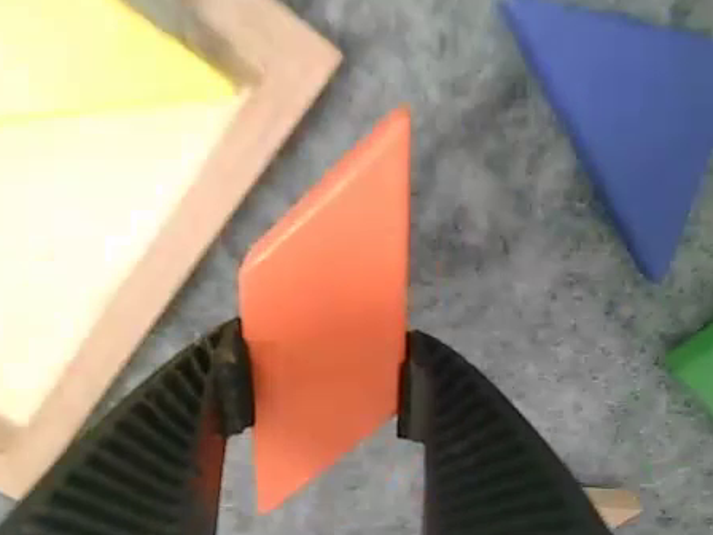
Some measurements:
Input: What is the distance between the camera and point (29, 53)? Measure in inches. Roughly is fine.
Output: 5 inches.
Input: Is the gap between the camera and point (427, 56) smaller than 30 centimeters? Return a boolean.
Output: True
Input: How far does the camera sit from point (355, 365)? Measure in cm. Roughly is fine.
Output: 12 centimeters.
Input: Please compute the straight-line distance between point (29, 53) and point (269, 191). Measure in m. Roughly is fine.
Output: 0.05 meters.
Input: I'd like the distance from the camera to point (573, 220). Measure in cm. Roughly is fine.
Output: 15 centimeters.
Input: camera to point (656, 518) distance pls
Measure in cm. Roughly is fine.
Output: 18 centimeters.
